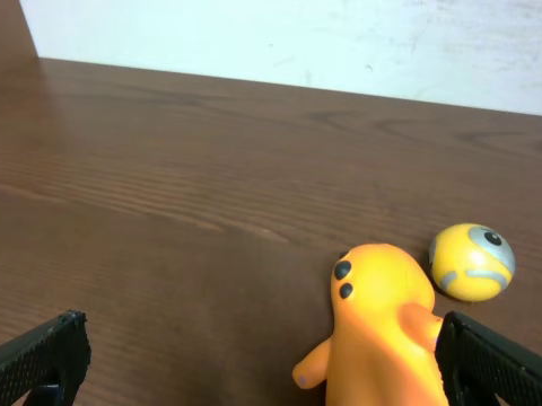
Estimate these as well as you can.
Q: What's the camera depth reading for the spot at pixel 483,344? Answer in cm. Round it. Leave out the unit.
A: 8
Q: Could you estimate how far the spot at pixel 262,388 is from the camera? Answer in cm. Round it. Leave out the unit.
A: 23
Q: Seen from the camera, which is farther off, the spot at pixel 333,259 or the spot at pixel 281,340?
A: spot at pixel 333,259
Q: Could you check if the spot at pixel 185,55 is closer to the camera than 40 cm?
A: nope
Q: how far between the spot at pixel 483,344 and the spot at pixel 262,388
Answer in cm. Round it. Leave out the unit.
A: 18
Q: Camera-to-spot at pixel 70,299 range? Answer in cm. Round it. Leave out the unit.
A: 27
